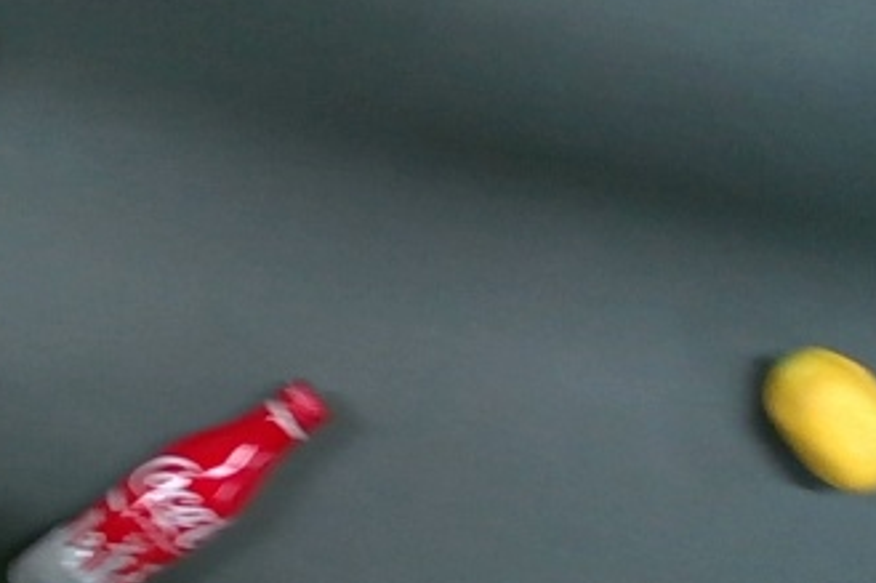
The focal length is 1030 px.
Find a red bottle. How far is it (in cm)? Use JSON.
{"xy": [195, 485], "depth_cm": 54.1}
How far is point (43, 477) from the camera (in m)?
0.591
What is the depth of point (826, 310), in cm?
56.7
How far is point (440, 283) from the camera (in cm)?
57.8
